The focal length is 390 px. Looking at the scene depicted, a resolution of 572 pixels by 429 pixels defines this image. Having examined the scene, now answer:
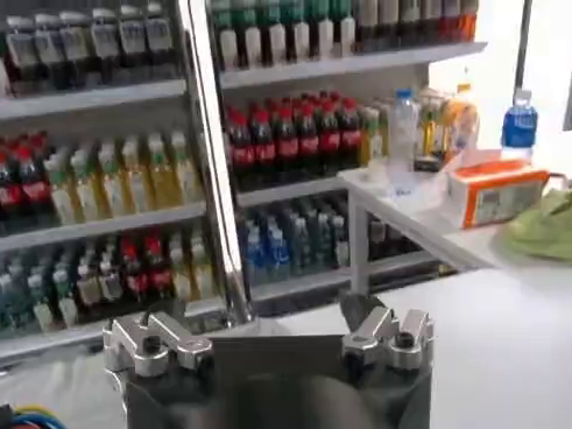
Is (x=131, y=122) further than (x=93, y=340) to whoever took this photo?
Yes

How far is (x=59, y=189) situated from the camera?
1051 millimetres

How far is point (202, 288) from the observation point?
1.241 meters

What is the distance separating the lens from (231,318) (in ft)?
4.077

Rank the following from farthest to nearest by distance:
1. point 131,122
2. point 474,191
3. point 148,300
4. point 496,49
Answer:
point 496,49 → point 131,122 → point 148,300 → point 474,191

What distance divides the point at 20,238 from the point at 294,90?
3.416ft

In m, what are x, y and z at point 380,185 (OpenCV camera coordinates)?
(0.229, -0.070, 0.970)

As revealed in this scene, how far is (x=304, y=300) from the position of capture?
133.6 centimetres

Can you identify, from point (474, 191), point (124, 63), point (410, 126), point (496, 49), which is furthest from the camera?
point (496, 49)

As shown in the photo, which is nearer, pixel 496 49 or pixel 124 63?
pixel 124 63

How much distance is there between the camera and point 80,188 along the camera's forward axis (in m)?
1.066

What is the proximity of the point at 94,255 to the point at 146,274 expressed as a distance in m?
0.201

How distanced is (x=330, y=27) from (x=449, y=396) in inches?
42.20

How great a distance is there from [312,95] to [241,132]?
0.447 meters

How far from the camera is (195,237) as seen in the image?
4.230 ft

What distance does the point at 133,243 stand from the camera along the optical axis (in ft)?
4.037

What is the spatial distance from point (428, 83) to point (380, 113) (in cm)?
51.5

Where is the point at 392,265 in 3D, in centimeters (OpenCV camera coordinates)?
(36.6, 17.7, 137.3)

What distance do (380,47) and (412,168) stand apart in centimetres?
54.1

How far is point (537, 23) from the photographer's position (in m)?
1.992

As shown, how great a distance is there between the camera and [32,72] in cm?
98.7

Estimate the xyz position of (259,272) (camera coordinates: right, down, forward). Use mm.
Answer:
(-92, 192, 1283)
